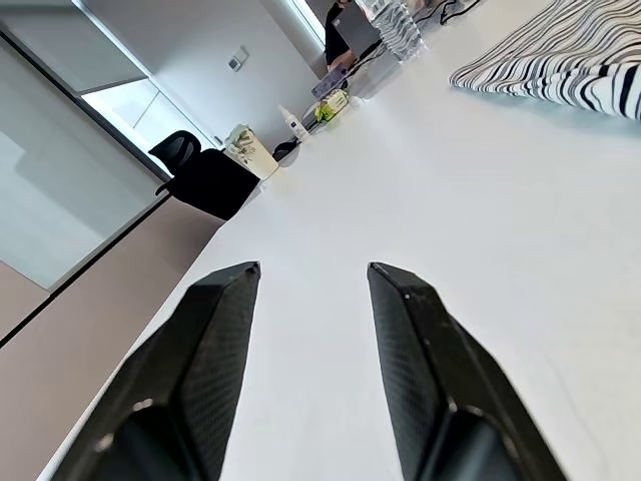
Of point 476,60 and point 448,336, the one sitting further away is point 476,60.
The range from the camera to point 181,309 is 6.6 centimetres.
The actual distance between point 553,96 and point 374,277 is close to 18.6 centimetres.
